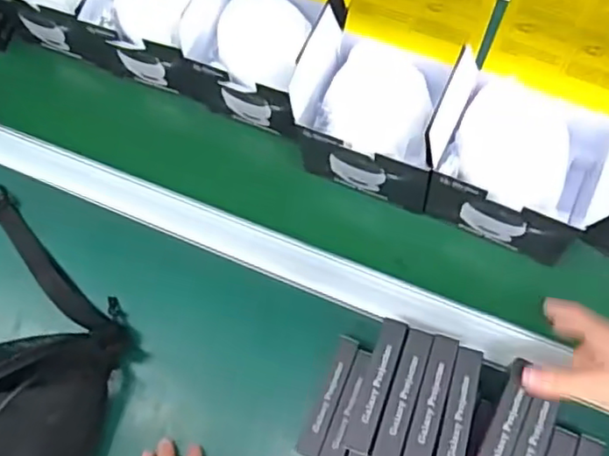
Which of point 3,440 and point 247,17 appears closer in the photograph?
point 3,440

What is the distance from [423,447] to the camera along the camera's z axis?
1.740 ft

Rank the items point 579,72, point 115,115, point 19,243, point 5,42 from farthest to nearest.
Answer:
point 115,115 > point 5,42 > point 19,243 > point 579,72

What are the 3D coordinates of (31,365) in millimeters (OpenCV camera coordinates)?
(-278, 137, 649)

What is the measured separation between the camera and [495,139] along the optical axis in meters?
0.640

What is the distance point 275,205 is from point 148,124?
0.231 meters

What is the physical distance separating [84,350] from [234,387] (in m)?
0.164

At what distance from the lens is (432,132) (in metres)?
0.636

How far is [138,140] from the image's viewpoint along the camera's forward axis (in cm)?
95.4

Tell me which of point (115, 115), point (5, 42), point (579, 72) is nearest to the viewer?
point (579, 72)

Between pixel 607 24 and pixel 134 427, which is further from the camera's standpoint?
pixel 134 427

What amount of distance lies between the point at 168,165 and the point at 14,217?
0.287 metres

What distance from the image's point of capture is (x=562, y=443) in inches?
22.48

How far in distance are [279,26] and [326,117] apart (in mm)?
128

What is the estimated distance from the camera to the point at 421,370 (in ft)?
1.793

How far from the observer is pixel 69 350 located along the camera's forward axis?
653mm

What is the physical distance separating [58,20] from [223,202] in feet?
1.248

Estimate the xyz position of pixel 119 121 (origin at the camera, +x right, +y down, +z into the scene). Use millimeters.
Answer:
(-281, -164, 937)

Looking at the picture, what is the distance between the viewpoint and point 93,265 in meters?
0.751

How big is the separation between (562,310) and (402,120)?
0.772 ft

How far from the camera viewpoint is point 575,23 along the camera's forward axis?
584mm

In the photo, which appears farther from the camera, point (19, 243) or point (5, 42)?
point (5, 42)

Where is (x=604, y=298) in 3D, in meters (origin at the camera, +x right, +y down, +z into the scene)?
(0.378, 0.086, 0.812)
